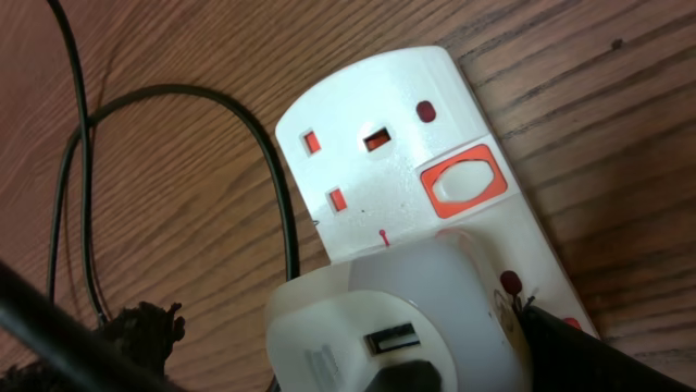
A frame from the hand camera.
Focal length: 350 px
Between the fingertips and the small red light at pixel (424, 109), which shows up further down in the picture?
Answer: The fingertips are further down in the picture.
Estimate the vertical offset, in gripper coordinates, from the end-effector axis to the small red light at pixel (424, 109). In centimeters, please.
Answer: You'd move 5.0 cm up.
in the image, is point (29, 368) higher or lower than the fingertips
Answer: In the image, point (29, 368) appears lower than the fingertips.
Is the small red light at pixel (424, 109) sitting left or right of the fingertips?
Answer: Easy: right.
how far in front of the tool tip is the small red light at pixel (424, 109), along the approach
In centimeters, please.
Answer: About 3.5 cm along the axis.
